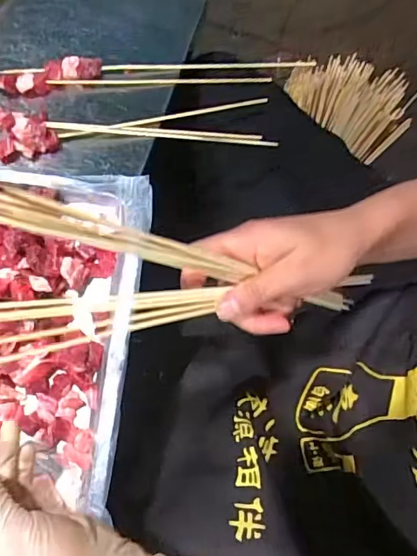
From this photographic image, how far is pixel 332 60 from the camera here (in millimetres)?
728

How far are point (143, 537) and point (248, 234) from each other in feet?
0.973

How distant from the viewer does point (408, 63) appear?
4.889ft

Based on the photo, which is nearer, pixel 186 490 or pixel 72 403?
pixel 72 403

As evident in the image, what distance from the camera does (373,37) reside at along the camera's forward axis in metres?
1.478

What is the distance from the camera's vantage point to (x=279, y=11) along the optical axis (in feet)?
5.196

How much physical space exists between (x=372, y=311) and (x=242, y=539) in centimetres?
23.1

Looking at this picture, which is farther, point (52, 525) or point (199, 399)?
point (199, 399)

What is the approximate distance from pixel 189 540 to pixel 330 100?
61.9cm

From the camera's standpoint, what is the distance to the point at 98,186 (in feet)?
1.361

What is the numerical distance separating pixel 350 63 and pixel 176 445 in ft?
1.888

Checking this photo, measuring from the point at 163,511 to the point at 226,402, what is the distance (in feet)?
0.498

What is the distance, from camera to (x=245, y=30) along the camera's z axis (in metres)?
1.618

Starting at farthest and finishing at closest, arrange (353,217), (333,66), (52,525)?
(333,66), (353,217), (52,525)

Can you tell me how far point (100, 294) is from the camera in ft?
1.300

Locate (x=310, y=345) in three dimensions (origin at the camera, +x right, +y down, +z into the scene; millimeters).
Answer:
(93, 66, 464)

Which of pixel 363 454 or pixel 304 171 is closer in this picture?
pixel 363 454

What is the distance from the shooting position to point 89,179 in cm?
41.7

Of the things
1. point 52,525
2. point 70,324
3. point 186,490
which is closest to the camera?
point 52,525

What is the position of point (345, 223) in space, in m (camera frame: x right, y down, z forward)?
(0.088, -0.033, 0.342)

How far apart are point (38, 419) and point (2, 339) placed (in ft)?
0.224

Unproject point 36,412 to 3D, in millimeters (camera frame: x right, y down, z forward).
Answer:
(-134, 105, 349)

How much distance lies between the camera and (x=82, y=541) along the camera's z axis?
25.6 cm
